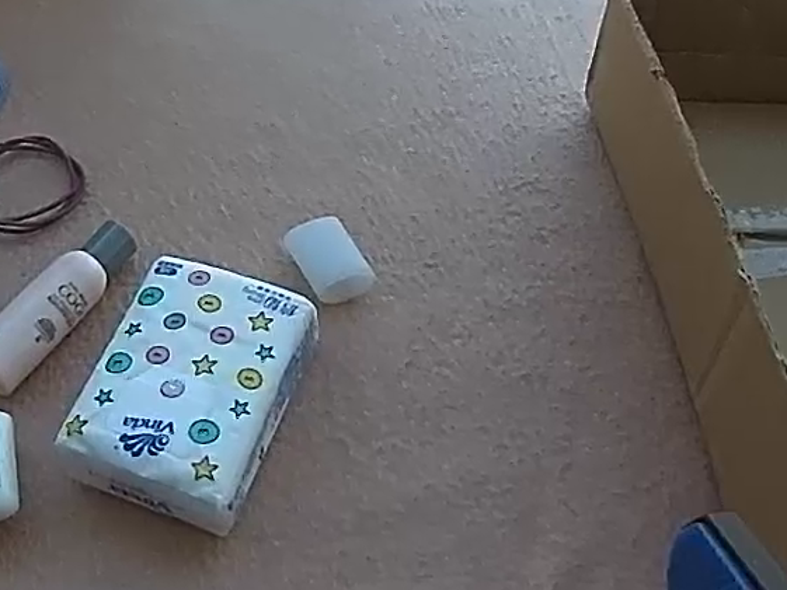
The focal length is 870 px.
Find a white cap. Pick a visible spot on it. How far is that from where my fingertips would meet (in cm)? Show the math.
Where the fingertips would meet: at (309, 504), depth ≈ 12.9 cm
White cap: at (333, 262), depth ≈ 29.2 cm
Ahead = object depth - fingertip depth = 29.2 - 12.9 = 16.3 cm
Right of the fingertips ≈ 0.9 cm
Down from the fingertips ≈ -3.8 cm
Distance = sqrt(ahead^2 + right^2 + down^2) = sqrt(16.3^2 + 0.9^2 + (-3.8)^2) = 16.8 cm
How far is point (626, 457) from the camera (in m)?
0.26
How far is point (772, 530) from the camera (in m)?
0.21
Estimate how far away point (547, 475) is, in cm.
25.3
